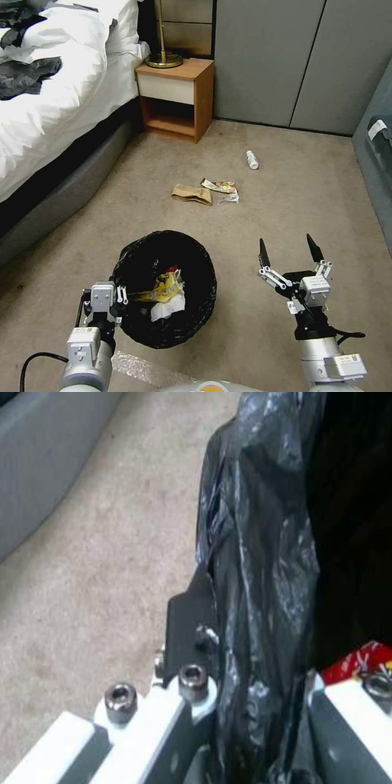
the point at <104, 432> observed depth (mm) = 890
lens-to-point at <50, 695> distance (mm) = 475
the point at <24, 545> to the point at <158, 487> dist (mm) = 282
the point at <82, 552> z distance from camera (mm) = 635
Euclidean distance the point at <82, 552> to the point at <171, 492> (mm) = 204
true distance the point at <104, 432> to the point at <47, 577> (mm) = 403
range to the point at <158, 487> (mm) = 733
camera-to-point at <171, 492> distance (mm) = 718
